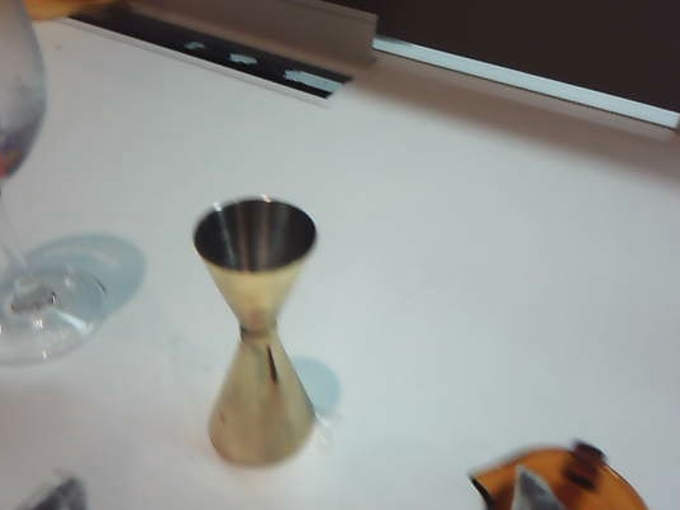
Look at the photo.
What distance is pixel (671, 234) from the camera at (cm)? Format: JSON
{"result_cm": 42.6}
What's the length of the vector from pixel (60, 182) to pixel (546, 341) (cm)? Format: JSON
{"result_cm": 35.8}
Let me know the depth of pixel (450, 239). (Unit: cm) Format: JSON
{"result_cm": 40.7}
